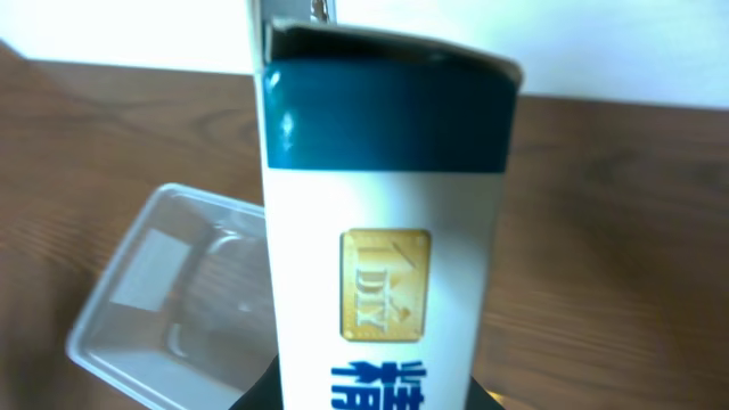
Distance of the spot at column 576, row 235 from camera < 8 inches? No.
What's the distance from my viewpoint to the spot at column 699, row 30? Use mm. Approximately 313 millimetres.
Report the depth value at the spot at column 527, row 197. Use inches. Approximately 15.2 inches.
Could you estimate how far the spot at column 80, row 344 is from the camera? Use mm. Approximately 336 millimetres.
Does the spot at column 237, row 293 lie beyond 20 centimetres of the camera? Yes.
